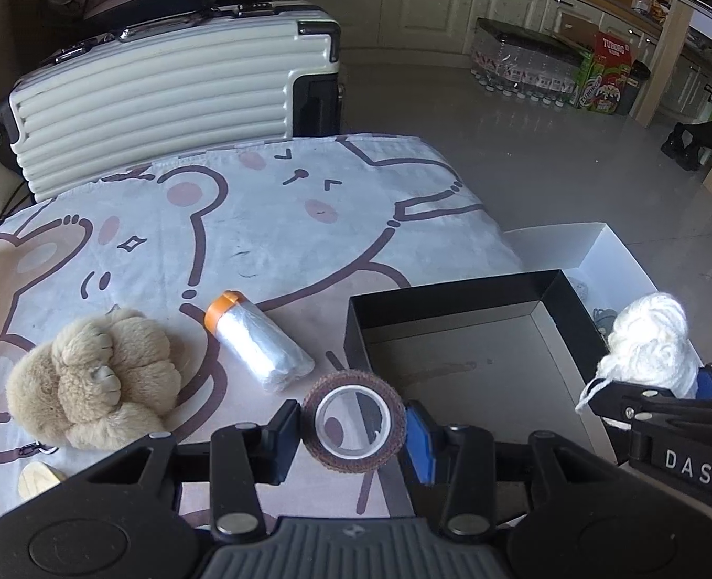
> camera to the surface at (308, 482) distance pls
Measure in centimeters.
It's roughly 25.6 centimeters from the lens.
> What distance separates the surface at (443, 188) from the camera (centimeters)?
49.2 centimeters, roughly.
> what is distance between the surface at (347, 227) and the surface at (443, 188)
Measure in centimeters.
The distance is about 15.5 centimeters.
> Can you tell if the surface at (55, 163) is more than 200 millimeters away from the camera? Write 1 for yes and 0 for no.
1
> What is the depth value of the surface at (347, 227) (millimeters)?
It's 426 millimeters away.
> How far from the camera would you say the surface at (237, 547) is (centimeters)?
5.0 centimeters from the camera.
